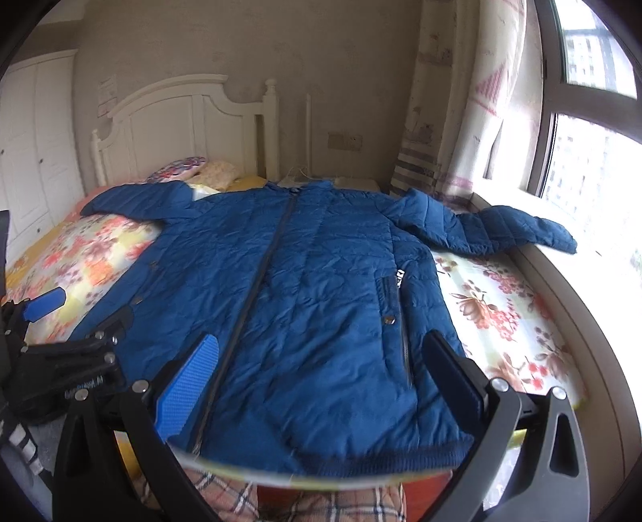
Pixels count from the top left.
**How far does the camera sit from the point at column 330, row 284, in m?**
0.323 m

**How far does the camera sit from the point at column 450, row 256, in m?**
0.424 m

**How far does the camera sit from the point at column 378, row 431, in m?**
0.164 m

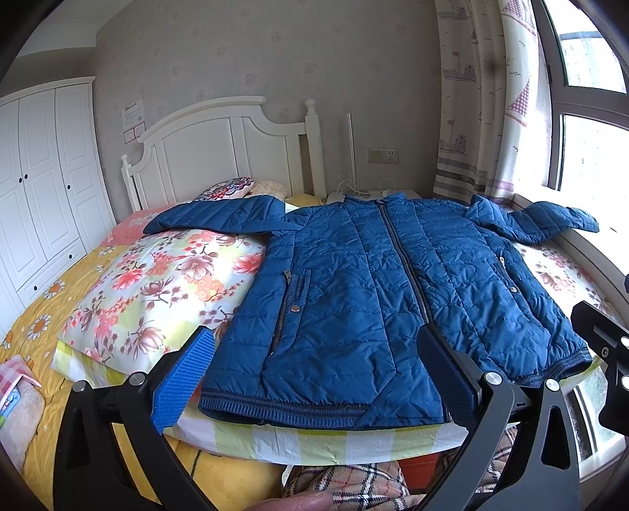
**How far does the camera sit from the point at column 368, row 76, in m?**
1.001 m

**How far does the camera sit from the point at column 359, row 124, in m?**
1.155 m

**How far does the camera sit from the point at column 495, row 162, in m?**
0.585 m

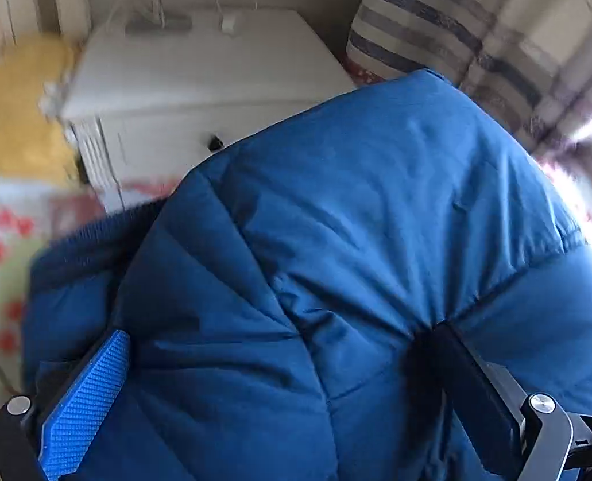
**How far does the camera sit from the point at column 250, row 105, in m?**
0.555 m

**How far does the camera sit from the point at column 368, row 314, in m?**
0.098 m

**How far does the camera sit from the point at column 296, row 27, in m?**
0.707 m

